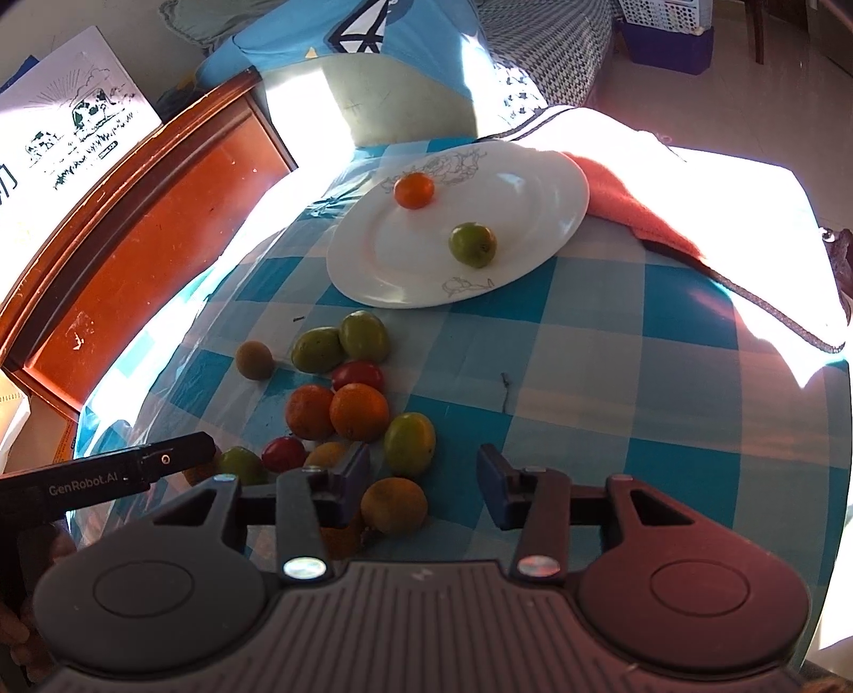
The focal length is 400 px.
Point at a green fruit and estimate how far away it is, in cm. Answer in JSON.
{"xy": [472, 244], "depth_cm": 22.6}
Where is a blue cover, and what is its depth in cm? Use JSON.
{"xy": [425, 37], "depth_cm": 29.6}
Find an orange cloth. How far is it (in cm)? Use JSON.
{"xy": [635, 208], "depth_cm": 20.7}
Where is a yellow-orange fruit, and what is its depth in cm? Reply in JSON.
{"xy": [393, 505], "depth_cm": 15.6}
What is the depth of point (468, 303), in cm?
23.4
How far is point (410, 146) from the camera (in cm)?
41.0
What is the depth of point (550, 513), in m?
0.073
